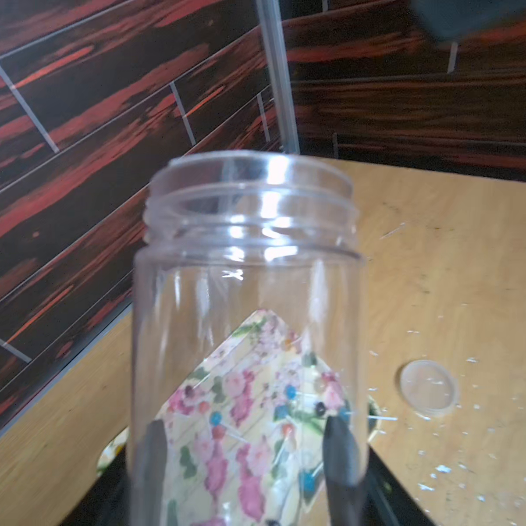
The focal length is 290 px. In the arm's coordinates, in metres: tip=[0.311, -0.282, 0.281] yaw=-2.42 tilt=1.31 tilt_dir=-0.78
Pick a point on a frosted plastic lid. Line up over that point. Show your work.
Frosted plastic lid: pixel (426, 382)
Spot straight below the gripper: (239, 433)
Offset right in the picture ≈ 0.144 m
Offset up in the picture ≈ 0.128 m
Picture right, in the arm's axes = (cos(yaw), sin(yaw)) = (cos(-2.42), sin(-2.42)) = (-0.751, -0.661)
Picture up, in the arm's axes = (-sin(yaw), cos(yaw)) = (0.661, -0.751)
Move = offset right × picture right + offset up × picture up = 0.144 × (-0.751, -0.661) + 0.128 × (0.661, -0.751) = (-0.024, -0.191) m
Goal = tip + move = (0.311, -0.282) + (-0.024, -0.191) = (0.287, -0.473) m
Length of the move = √((-0.024)² + (-0.191)²) = 0.193 m
Lined up before moving (within 0.02 m)? 0.193 ≥ 0.02, so no
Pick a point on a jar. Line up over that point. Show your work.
Jar: pixel (244, 294)
Spot straight below the gripper: (239, 433)
Offset right in the picture ≈ 0.017 m
Offset up in the picture ≈ 0.004 m
Picture right, in the arm's axes = (cos(yaw), sin(yaw)) = (cos(-2.42), sin(-2.42)) = (-0.751, -0.661)
Picture up, in the arm's axes = (-sin(yaw), cos(yaw)) = (0.661, -0.751)
Move = offset right × picture right + offset up × picture up = 0.017 × (-0.751, -0.661) + 0.004 × (0.661, -0.751) = (-0.010, -0.014) m
Goal = tip + move = (0.311, -0.282) + (-0.010, -0.014) = (0.301, -0.296) m
Length of the move = √((-0.010)² + (-0.014)²) = 0.017 m
Lined up before moving (within 0.02 m)? 0.017 < 0.02, so yes
